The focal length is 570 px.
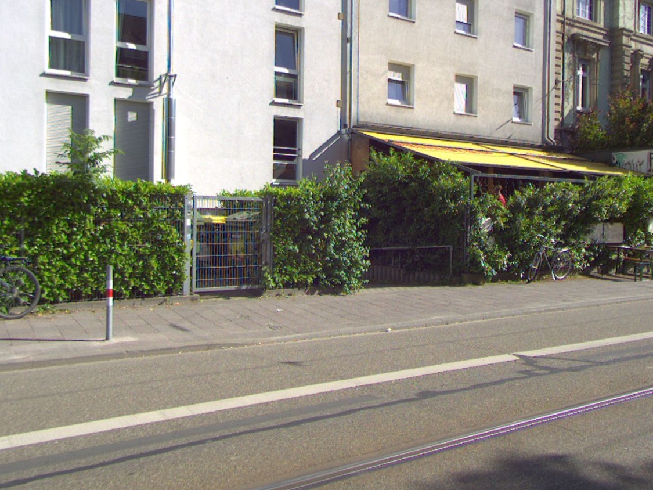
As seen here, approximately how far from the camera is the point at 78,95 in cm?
1390

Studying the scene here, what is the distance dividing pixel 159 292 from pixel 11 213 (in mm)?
2565

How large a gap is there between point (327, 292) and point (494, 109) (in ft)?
47.1

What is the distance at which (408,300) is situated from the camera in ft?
34.9

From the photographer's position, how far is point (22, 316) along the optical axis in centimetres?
794

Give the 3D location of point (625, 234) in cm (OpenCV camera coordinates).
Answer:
(863, -31, 1700)

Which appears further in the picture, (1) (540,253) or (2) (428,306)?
(1) (540,253)

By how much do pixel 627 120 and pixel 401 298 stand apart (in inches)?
571

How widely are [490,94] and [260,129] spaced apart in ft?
33.4

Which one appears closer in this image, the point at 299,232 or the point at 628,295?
the point at 299,232

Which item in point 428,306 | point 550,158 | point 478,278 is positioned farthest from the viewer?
point 550,158

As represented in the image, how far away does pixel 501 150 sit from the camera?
18862mm

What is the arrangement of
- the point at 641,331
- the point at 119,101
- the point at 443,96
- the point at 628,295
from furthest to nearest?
the point at 443,96
the point at 119,101
the point at 628,295
the point at 641,331

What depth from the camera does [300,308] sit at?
30.8ft

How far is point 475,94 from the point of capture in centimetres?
2161

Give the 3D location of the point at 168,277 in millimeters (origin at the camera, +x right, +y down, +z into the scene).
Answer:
(-2654, 518, 9472)

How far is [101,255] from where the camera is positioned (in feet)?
29.1

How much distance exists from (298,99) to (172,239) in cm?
902

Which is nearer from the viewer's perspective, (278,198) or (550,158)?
(278,198)

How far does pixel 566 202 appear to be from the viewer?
48.4 feet

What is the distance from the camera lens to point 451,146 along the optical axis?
18039mm

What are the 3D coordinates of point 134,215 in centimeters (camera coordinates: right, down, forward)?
(-315, -46, 920)

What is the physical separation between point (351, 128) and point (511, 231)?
5896 mm
